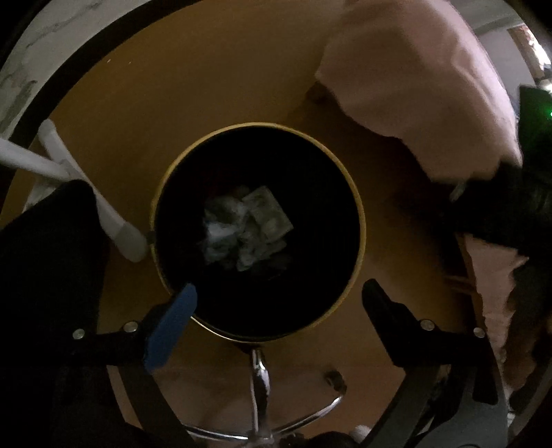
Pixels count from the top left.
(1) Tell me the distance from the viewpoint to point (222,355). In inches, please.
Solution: 19.7 inches.
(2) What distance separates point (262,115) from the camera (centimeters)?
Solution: 52.5 centimeters.
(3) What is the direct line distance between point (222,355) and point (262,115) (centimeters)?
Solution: 66.9 centimeters.
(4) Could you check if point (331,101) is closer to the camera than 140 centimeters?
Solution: Yes.
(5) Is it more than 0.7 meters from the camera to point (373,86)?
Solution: No.
